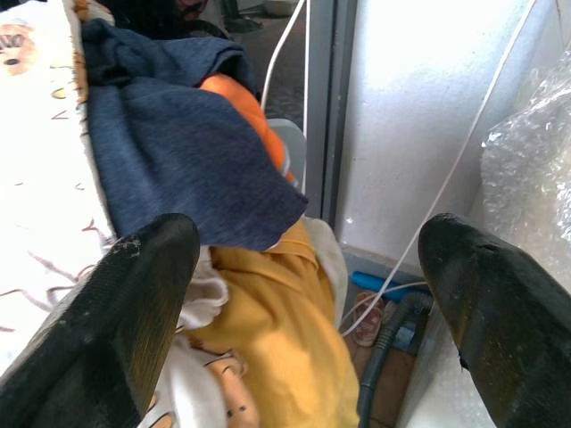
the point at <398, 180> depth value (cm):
87.2
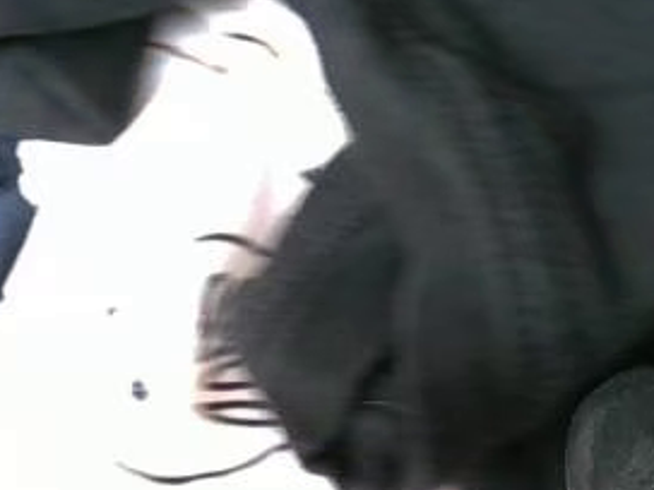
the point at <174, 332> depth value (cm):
16.7
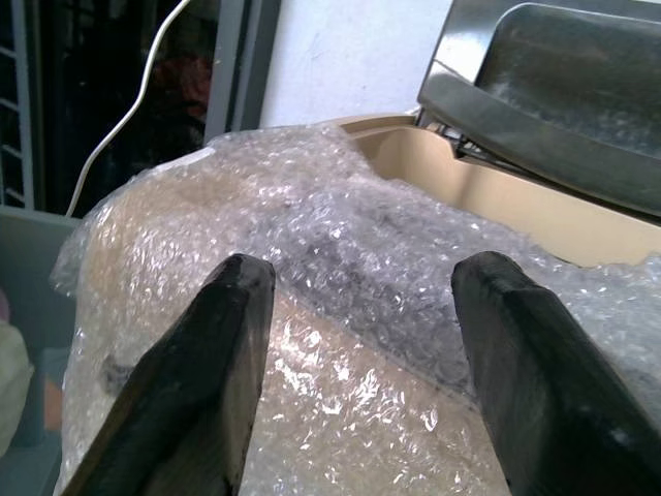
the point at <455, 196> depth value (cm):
49.3
